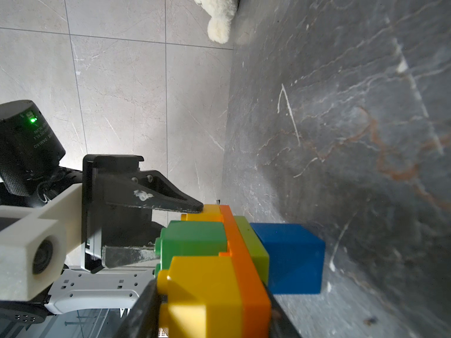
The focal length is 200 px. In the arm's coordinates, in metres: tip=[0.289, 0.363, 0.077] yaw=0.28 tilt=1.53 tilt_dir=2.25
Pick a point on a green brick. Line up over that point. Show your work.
Green brick: pixel (259, 255)
Where the gripper would land: (349, 295)
Gap right in the picture ≈ 0.008 m (measured parallel to the ground, though from here the point appears left of the landing spot)
Gap up in the picture ≈ 0.013 m
Picture right, in the arm's axes = (cos(yaw), sin(yaw)) = (cos(0.28), sin(0.28)) = (0.961, 0.276)
Picture up, in the arm's axes = (-sin(yaw), cos(yaw)) = (-0.276, 0.961)
Move = gap right · picture right + gap up · picture up = 0.008 · (0.961, 0.276) + 0.013 · (-0.276, 0.961) = (0.004, 0.015) m
Target = tip + move = (0.289, 0.363) + (0.004, 0.015) = (0.293, 0.378) m
Distance to move = √(0.004² + 0.015²) = 0.016 m
Lined up to begin with (within 0.02 m)? 0.016 < 0.02, so yes
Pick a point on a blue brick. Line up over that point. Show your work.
Blue brick: pixel (294, 247)
Where the gripper would land: (349, 295)
Gap right in the picture ≈ -0.007 m
Gap up in the picture ≈ 0.025 m
Picture right, in the arm's axes = (cos(yaw), sin(yaw)) = (cos(0.28), sin(0.28)) = (0.961, 0.276)
Picture up, in the arm's axes = (-sin(yaw), cos(yaw)) = (-0.276, 0.961)
Move = gap right · picture right + gap up · picture up = -0.007 · (0.961, 0.276) + 0.025 · (-0.276, 0.961) = (-0.014, 0.022) m
Target = tip + move = (0.289, 0.363) + (-0.014, 0.022) = (0.275, 0.385) m
Distance to move = √((-0.014)² + 0.022²) = 0.026 m
Lined up to begin with (within 0.02 m)? 0.026 ≥ 0.02, so no
